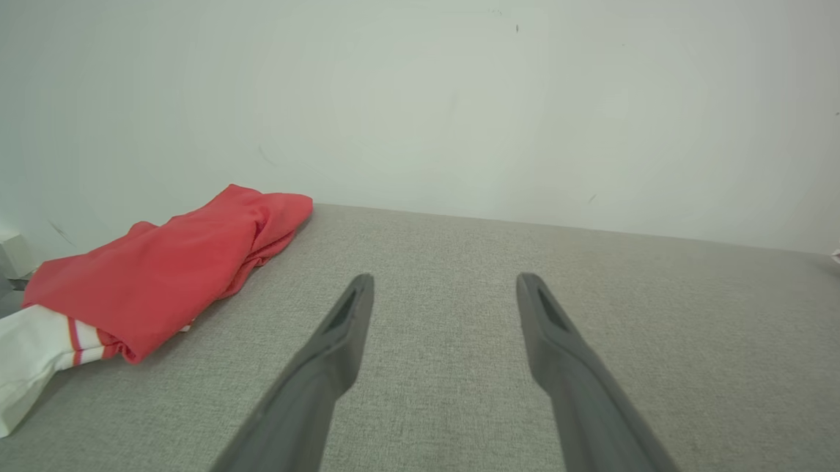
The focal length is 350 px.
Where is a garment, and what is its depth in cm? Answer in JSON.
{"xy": [135, 286], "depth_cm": 23.1}
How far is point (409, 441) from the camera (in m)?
0.197
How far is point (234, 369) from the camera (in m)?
0.224
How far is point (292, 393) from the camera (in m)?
0.067
